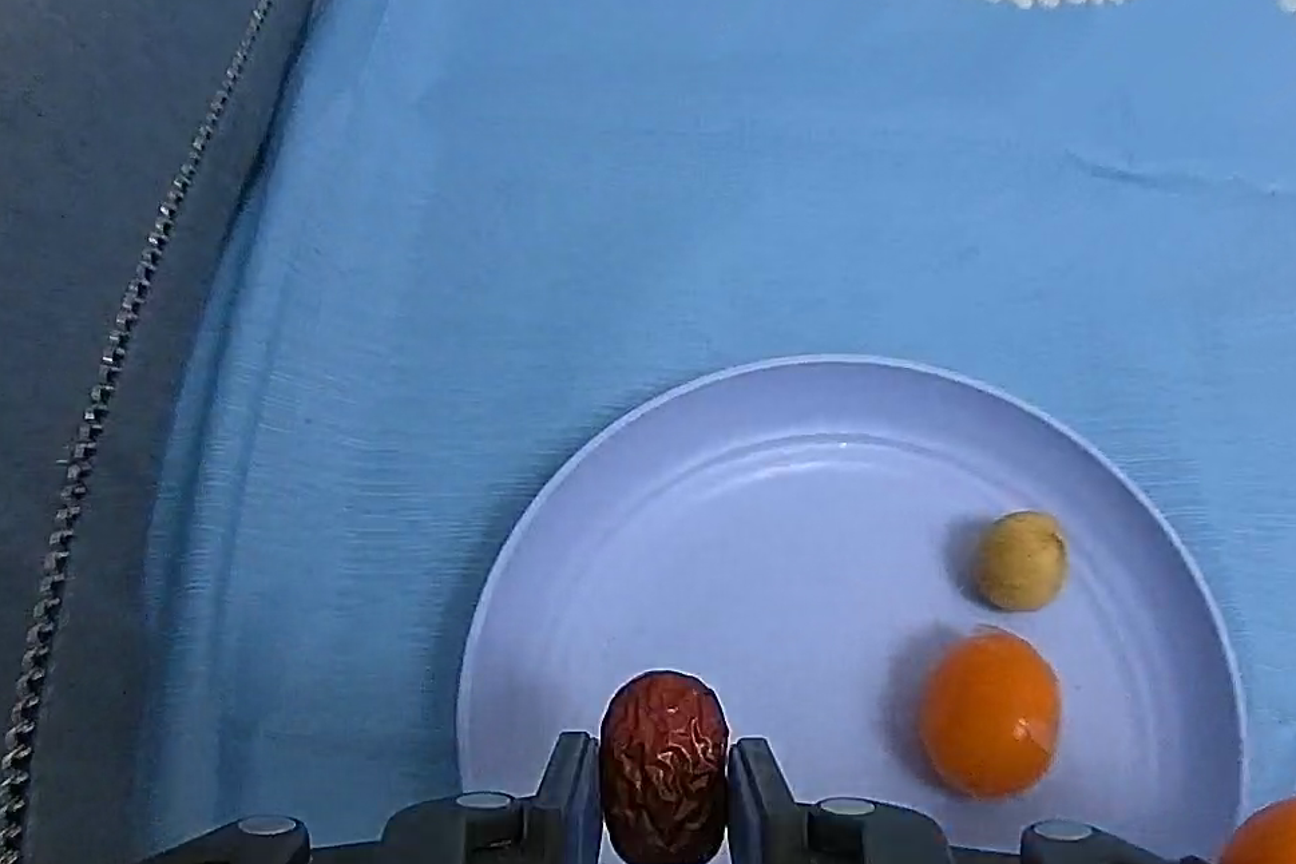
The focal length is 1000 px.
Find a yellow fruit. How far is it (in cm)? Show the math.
Position in the image: (1021, 562)
Opposite edges: (1021, 511), (1021, 611)
Apparent size = 611 - 511 = 100 px
True size: about 2.7 cm
Distance = focal length * true size / apparent size = 1000 * 2.7 / 100 = 27.0 cm
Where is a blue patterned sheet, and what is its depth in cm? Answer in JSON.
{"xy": [1006, 7], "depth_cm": 39.3}
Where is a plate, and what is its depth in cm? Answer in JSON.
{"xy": [768, 532], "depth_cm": 26.6}
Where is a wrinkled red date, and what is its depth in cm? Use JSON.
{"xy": [665, 732], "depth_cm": 14.3}
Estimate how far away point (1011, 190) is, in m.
0.343
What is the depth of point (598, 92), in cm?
35.2
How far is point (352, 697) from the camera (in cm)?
24.2
